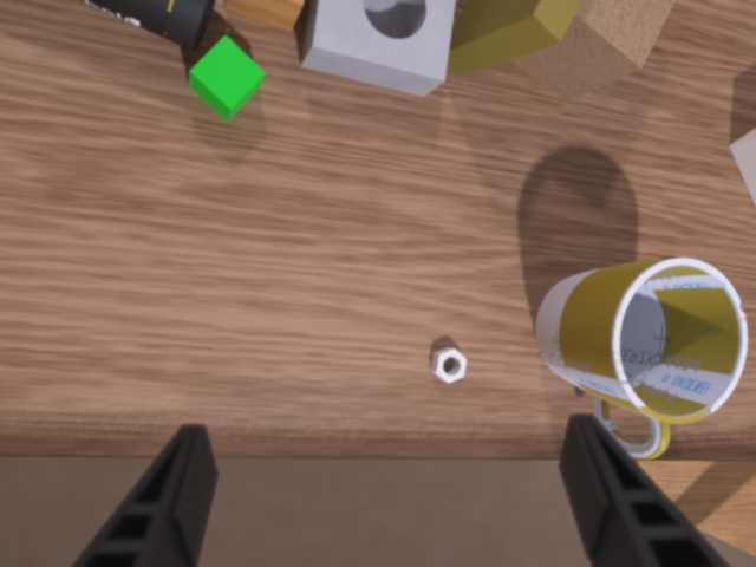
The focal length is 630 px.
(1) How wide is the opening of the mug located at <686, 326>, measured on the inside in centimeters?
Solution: 8.7 cm
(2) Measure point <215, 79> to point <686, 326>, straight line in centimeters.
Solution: 32.7 cm
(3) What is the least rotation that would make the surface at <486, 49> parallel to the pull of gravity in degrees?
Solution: 0 degrees
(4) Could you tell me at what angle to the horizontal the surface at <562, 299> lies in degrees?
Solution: 82 degrees
